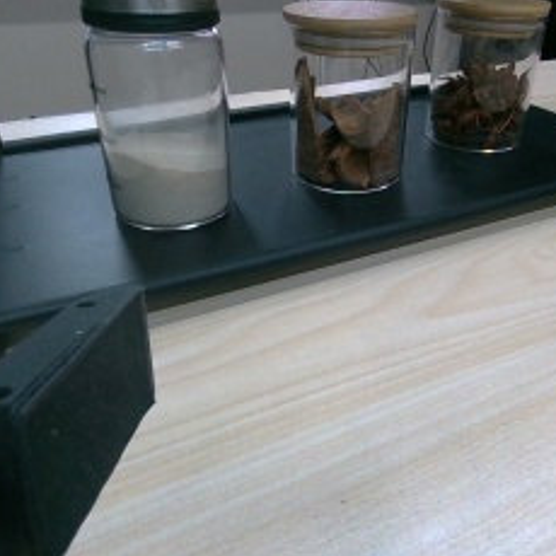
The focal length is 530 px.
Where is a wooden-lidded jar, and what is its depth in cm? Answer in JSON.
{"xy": [351, 32], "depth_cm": 23.9}
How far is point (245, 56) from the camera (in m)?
1.592
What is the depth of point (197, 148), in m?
0.231
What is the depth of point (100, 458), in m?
0.080
